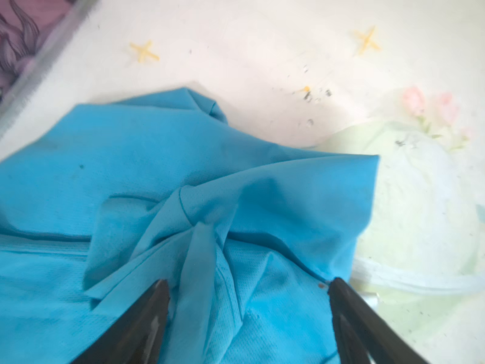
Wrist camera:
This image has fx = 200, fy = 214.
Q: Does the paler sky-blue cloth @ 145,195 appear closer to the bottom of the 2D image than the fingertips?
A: No.
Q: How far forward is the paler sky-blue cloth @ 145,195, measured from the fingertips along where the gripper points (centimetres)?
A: Something like 4.7 cm.
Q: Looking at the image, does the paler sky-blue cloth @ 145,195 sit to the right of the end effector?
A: no
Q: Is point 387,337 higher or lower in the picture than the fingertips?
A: In the picture, point 387,337 appears lower than the fingertips.
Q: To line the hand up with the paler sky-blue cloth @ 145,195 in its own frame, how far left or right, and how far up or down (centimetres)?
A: Move 6.3 cm to the left and 2.1 cm up.
